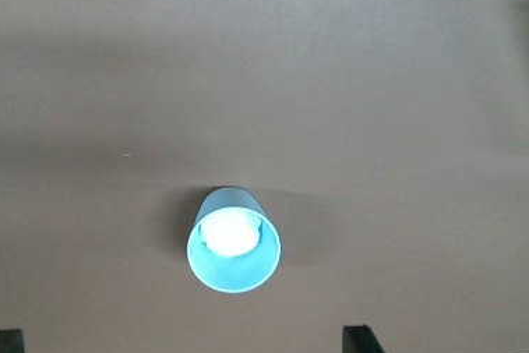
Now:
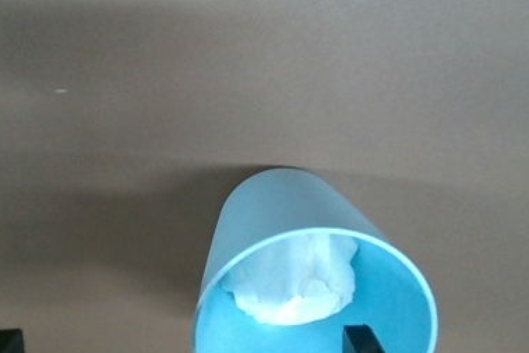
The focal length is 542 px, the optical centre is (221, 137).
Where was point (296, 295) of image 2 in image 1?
[238, 239]
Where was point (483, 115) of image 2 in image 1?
[325, 159]
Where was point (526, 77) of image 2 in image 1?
[342, 141]
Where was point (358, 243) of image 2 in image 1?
[266, 217]
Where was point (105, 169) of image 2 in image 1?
[153, 188]
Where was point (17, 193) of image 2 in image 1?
[113, 200]
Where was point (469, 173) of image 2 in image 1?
[321, 186]
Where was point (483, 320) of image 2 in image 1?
[337, 257]
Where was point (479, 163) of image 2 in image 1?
[325, 181]
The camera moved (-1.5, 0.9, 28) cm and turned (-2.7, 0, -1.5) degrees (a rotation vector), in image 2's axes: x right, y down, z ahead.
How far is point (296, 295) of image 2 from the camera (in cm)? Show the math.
In image 1: (238, 239)
Lens distortion: small
Corrected for the turn = (238, 239) rotated by (2.7, 0, 1.5) degrees = (236, 213)
Disparity in y = 213 − 295 = -82 px
Pixels from centre = 213 − 137 = 76 px
Depth = (focal length × move down − pixels from centre × move ahead) / disparity = (542 × 0.9 − 76 × 28) / (-82) = (487.8 − 2128) / (-82) = -1640.2 / (-82) = 20.0 cm
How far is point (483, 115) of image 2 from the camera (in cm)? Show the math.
In image 1: (325, 159)
Lens distortion: small
Corrected for the turn = (325, 159) rotated by (2.7, 0, 1.5) degrees = (325, 136)
Disparity in x = 325 − 483 = -158 px
Pixels from centre = 325 − 221 = 104 px
Depth = (focal length × move right − pixels from centre × move ahead) / disparity = (542 × (-1.5) − 104 × 28) / (-158) = (-813 − 2912) / (-158) = -3725 / (-158) = 23.6 cm
